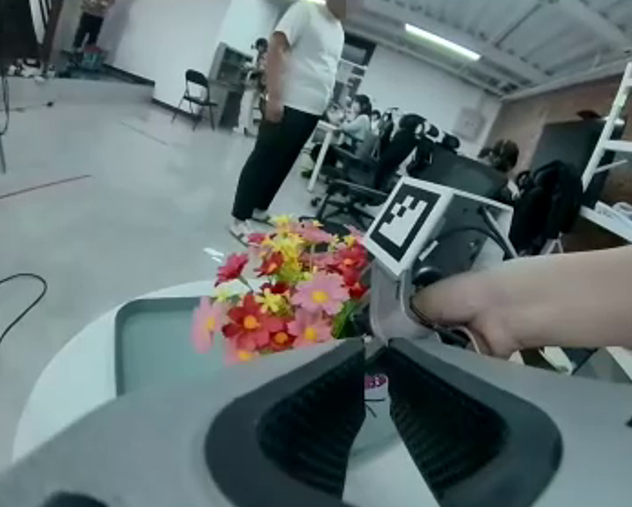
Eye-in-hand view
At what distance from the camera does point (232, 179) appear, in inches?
~98.8 in.
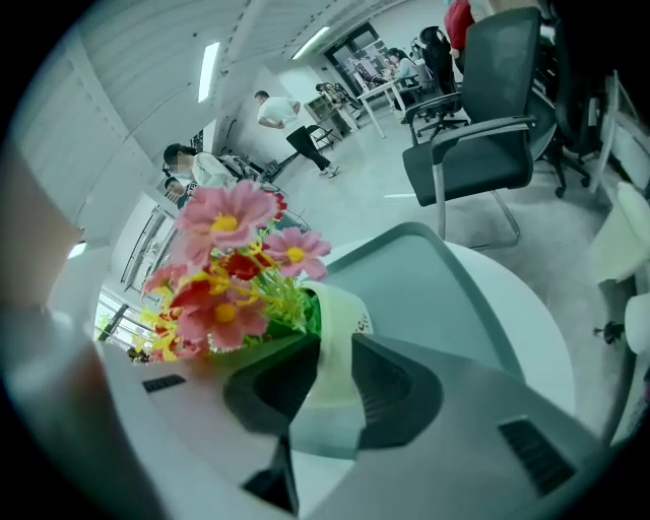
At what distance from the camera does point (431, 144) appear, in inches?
~12.4 in.
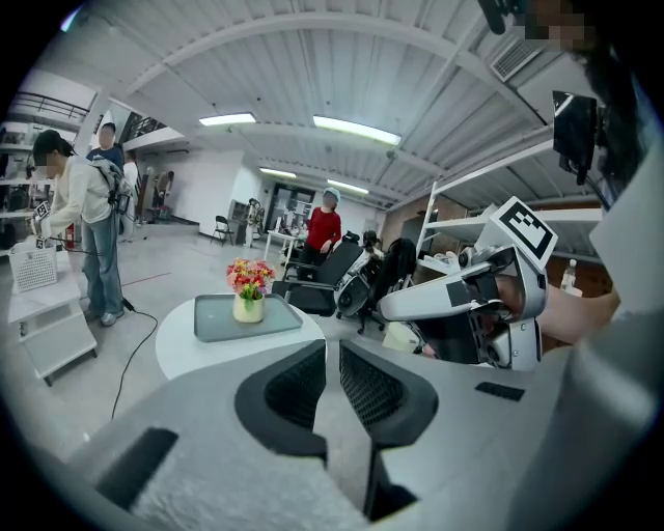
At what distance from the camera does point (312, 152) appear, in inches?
~131.4 in.
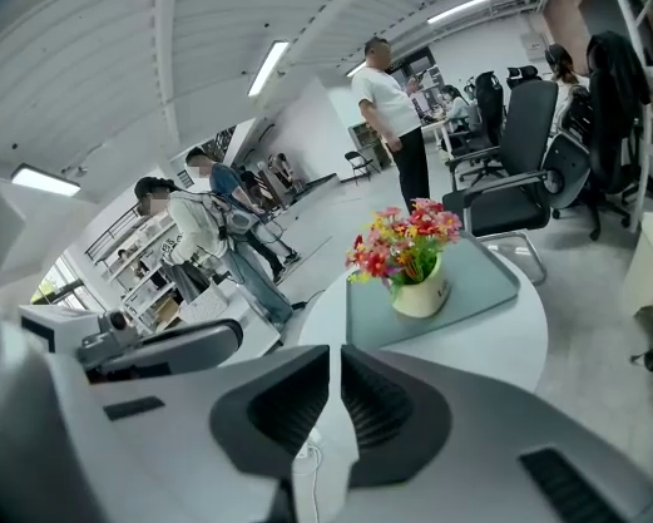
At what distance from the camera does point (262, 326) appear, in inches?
~51.6 in.
